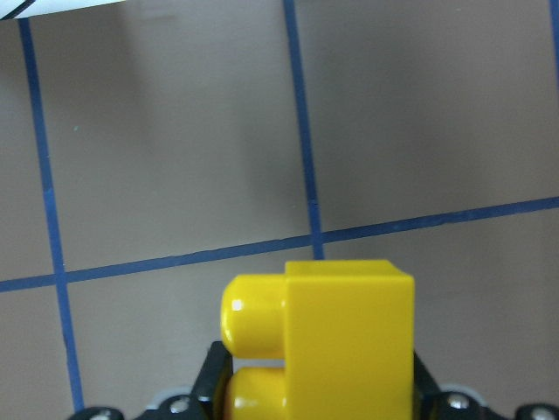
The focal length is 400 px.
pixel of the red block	no red block visible
camera range to the point at (244,404)	12.2 centimetres
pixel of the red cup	no red cup in this image
table position in the image	(183,184)
